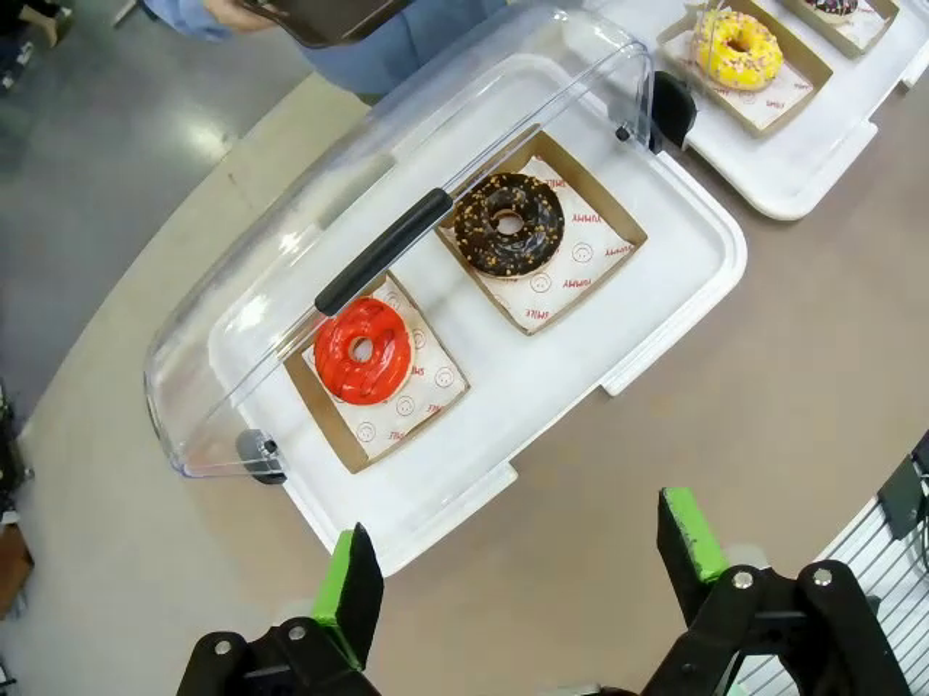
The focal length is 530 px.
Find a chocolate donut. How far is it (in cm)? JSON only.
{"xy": [524, 199], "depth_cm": 42.3}
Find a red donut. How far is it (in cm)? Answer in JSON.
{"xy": [363, 348], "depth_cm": 44.3}
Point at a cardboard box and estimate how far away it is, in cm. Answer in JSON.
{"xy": [572, 174], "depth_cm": 43.0}
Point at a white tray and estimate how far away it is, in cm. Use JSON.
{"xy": [786, 170], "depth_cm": 40.0}
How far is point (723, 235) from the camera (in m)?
0.40
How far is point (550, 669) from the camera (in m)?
0.42
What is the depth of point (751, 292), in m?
0.41
